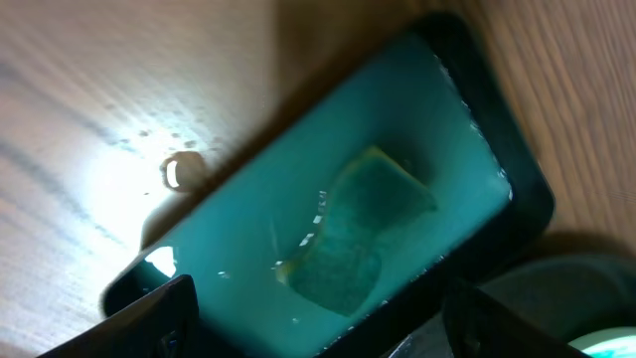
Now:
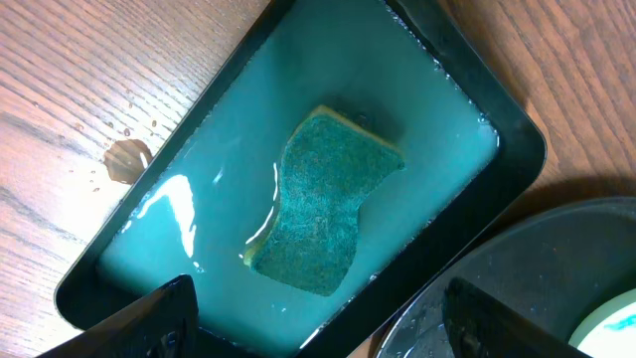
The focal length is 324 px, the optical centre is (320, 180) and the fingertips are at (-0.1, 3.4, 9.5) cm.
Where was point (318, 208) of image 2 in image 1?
[358, 238]
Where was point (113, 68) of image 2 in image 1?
[191, 85]
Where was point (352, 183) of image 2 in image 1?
[391, 218]
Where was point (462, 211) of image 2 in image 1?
[473, 250]
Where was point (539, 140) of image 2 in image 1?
[548, 197]
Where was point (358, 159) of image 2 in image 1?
[400, 198]
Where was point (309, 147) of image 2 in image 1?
[362, 183]
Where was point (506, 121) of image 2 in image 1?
[522, 179]
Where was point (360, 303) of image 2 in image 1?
[368, 325]
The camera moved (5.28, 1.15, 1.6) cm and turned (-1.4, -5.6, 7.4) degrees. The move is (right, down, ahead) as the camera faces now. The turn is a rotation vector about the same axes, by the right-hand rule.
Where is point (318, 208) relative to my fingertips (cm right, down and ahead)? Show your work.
Same point in image 1: (358, 238)
Lens distortion: small
Without the rotation = (358, 238) rotated by (1.4, 5.6, -7.4) degrees = (397, 223)
Shift in x = 397 - 318 = 79 px
Pixels from centre = 397 - 320 = 77 px
Depth = (focal length × move right - pixels from centre × move ahead) / shift = (324 × 5.28 - 77 × 1.6) / 79 = (1710.72 - 123.2) / 79 = 1587.52 / 79 = 20.1 cm
Right of the camera = (x - centre x) × depth / focal length = (318 - 320) × 20.1 / 324 = -0.1 cm
Down from the camera = (y - centre y) × depth / focal length = (208 - 180) × 20.1 / 324 = 1.7 cm
Offset = (right, down, depth) - fingertips = (-0.1, 1.7, 20.1) - (-0.1, 3.4, 9.5) = (0.0, -1.7, 10.6) cm
Between the fingers? no
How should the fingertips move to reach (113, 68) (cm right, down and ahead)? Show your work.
Same point in image 1: (191, 85)
Lens distortion: small
Without the rotation = (191, 85) rotated by (1.4, 5.6, -7.4) degrees = (214, 95)
Shift in x = 214 - 113 = 101 px
Pixels from centre = 214 - 320 = -106 px
Depth = (focal length × move right - pixels from centre × move ahead) / shift = (324 × 5.28 - (-106) × 1.6) / 101 = (1710.72 - (-169.6)) / 101 = 1880.32 / 101 = 18.6 cm
Right of the camera = (x - centre x) × depth / focal length = (113 - 320) × 18.6 / 324 = -11.9 cm
Down from the camera = (y - centre y) × depth / focal length = (68 - 180) × 18.6 / 324 = -6.4 cm
Offset = (right, down, depth) - fingertips = (-11.9, -6.4, 18.6) - (-0.1, 3.4, 9.5) = (-11.8, -9.8, 9.1) cm
Between the fingers? no
